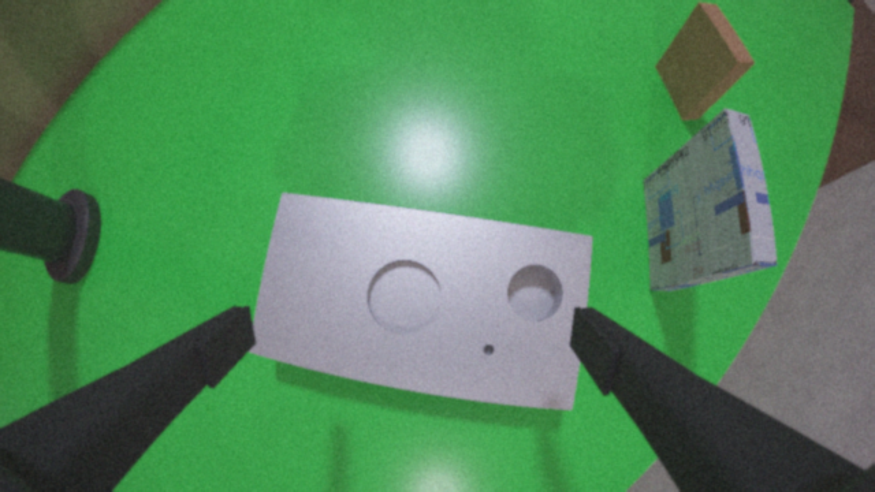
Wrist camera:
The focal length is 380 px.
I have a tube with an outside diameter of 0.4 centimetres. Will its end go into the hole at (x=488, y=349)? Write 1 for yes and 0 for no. 1
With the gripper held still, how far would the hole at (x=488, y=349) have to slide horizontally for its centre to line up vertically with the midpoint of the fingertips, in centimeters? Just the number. 3.4
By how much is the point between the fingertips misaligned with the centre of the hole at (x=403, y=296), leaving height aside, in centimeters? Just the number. 1.9
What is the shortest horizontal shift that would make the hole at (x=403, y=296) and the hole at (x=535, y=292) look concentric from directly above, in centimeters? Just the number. 6.7
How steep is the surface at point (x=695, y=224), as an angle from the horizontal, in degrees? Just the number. 90
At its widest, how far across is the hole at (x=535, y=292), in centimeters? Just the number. 3.0
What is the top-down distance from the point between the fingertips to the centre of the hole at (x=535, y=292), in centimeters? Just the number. 6.0
